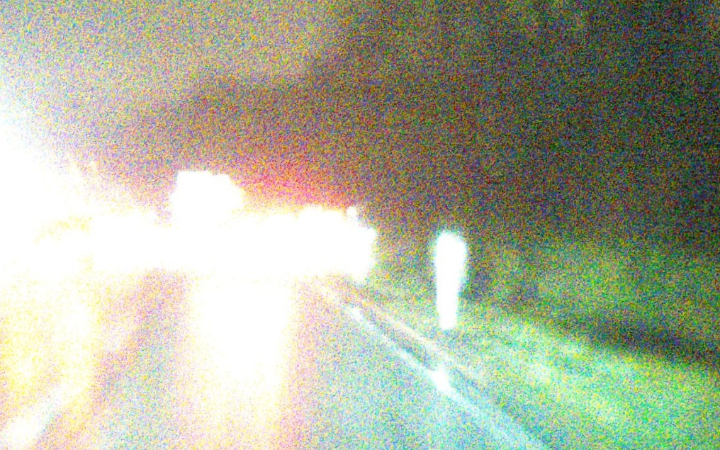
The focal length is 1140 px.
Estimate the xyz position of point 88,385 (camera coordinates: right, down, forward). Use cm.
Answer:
(-240, 135, 1001)

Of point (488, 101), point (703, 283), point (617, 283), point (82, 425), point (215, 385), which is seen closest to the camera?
point (82, 425)

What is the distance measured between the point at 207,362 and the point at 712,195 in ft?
49.3

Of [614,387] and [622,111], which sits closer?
[614,387]

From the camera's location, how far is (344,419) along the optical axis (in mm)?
8539

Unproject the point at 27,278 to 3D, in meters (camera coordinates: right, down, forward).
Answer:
(-6.57, 1.01, 22.31)

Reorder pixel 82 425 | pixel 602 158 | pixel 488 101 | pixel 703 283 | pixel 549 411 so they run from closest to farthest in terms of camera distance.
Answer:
1. pixel 82 425
2. pixel 549 411
3. pixel 703 283
4. pixel 602 158
5. pixel 488 101

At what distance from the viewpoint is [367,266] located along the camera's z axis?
3013 cm

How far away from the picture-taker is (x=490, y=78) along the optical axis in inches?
1362

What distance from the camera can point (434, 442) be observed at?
818 cm

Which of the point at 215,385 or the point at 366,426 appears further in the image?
the point at 215,385

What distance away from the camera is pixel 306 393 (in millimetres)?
9902

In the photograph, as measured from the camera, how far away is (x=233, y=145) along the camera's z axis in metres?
74.4

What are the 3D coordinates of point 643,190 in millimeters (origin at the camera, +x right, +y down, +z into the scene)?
(5380, -630, 22137)

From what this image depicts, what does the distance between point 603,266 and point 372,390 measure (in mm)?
9864

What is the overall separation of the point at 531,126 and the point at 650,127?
1668 centimetres

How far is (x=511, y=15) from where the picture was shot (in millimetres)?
43764

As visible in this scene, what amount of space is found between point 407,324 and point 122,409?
25.3 feet

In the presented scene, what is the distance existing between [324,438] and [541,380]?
10.9 ft

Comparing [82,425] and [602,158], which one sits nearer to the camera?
[82,425]

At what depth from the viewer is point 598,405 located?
936 cm

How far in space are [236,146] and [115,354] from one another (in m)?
62.7

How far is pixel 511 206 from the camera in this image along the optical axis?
32501 millimetres
